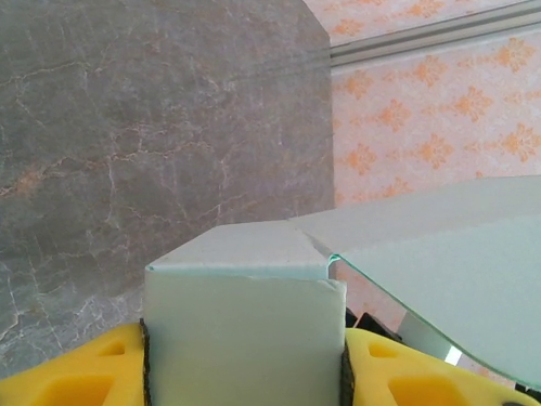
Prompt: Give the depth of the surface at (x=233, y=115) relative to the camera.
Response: 44.0 centimetres

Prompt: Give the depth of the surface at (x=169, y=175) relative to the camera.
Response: 34.1 centimetres

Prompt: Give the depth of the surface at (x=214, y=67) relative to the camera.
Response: 40.9 centimetres

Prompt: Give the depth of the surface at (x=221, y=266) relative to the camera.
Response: 8.1 centimetres

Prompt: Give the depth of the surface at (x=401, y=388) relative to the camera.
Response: 7.0 centimetres

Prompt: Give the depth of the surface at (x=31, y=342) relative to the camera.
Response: 22.6 centimetres

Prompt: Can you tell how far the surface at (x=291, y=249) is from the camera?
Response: 9.1 centimetres

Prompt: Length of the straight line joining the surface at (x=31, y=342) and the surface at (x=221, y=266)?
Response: 20.0 centimetres

